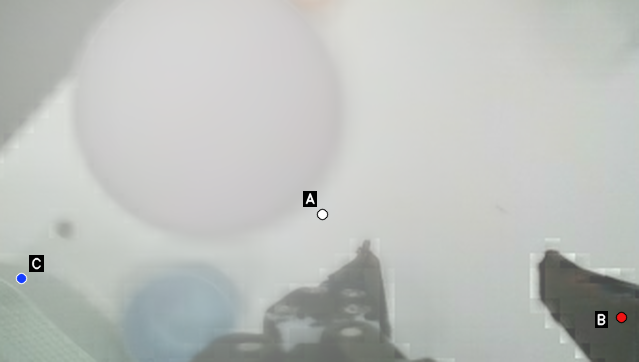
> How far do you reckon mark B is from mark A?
About 360 mm.
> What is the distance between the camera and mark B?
About 131 mm.
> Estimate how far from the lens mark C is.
About 491 mm.
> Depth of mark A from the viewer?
About 485 mm.
